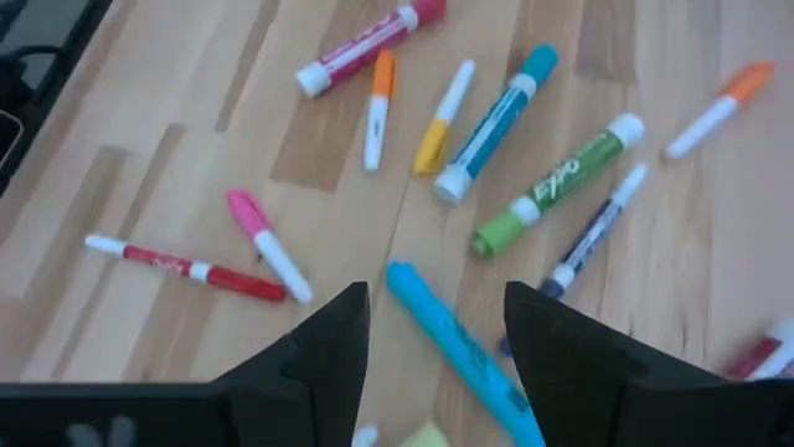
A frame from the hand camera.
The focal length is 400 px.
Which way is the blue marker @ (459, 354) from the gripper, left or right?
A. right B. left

A

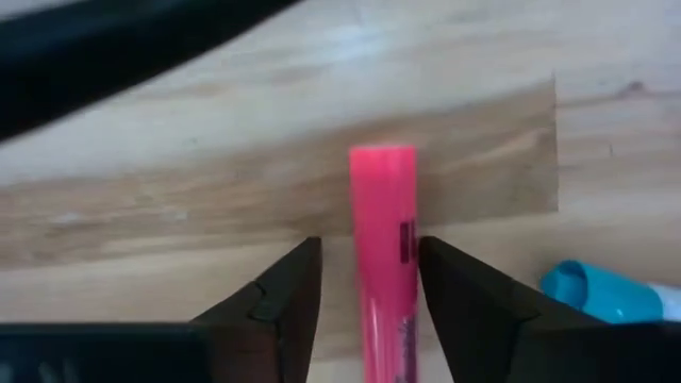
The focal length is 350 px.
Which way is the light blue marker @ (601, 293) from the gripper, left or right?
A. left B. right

B

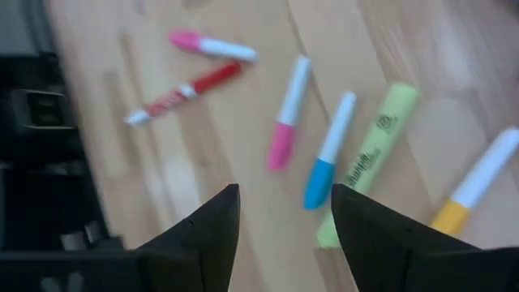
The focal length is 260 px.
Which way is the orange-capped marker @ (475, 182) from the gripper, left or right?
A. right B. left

A

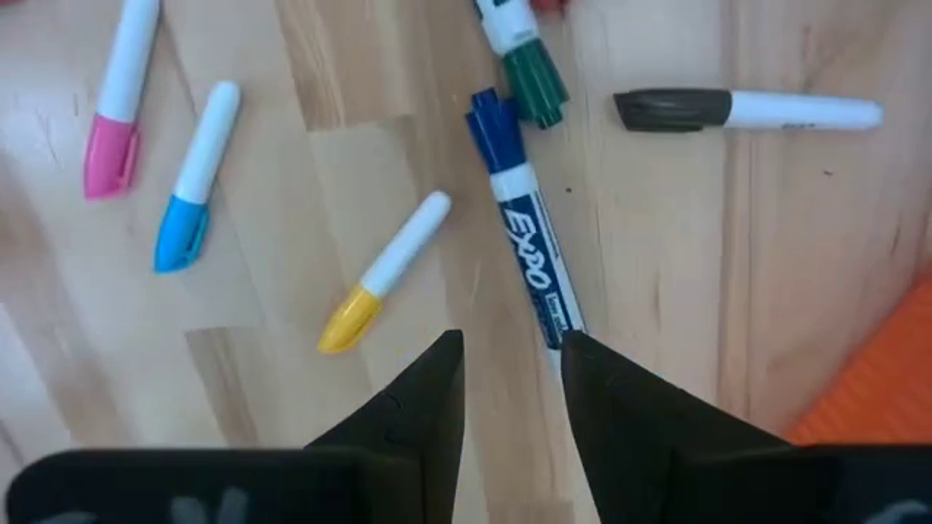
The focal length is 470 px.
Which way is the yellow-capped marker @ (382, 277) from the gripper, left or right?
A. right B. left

B

